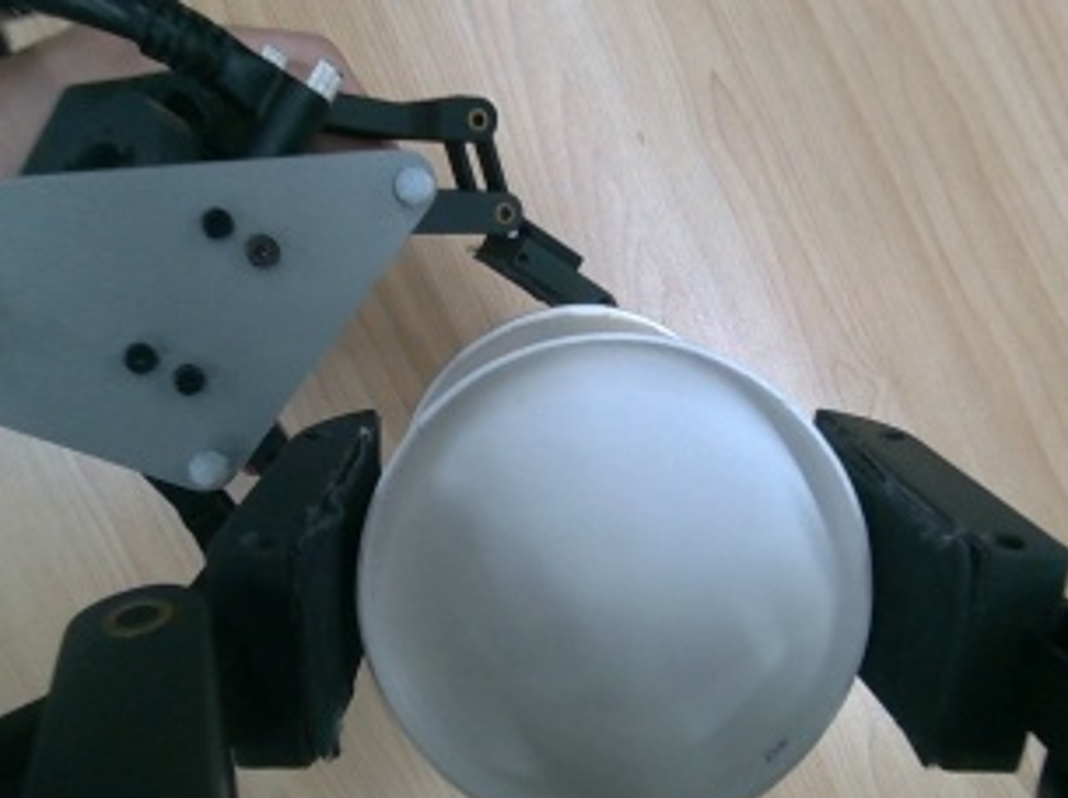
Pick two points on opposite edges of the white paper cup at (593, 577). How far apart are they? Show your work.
Actual span ~ 5.4 cm
Edges: (385, 473), (842, 702)
Apparent span = sqrt((842 - 385)**2 + (702 - 473)**2) = 511 px
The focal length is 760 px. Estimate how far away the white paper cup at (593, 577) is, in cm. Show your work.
Depth = focal length * actual span / apparent span = 760 * 5.4 / 511 = 8.0 cm
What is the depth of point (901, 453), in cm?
8.9
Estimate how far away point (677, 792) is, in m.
0.080
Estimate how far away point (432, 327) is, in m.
0.306
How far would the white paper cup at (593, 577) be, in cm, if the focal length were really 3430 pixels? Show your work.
Depth = focal length * actual span / apparent span = 3430 * 5.4 / 511 = 36.2 cm
